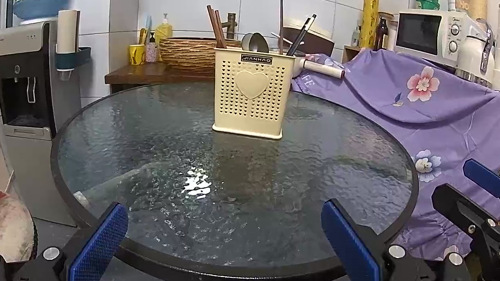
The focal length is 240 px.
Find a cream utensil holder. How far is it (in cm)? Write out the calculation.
Position in the image: (252, 83)
Opposite edges: (243, 134), (254, 52)
Size in pixels = √((254 - 243)² + (134 - 52)²) = 83 px
Physical size ≈ 15.2 cm
Distance = focal length · physical size / size in pixels = 240 · 15.2 / 83 = 44.0 cm
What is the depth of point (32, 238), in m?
0.292
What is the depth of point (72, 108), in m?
0.932
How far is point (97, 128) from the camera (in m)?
0.436
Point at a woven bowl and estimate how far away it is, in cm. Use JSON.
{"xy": [193, 55], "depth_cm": 94.4}
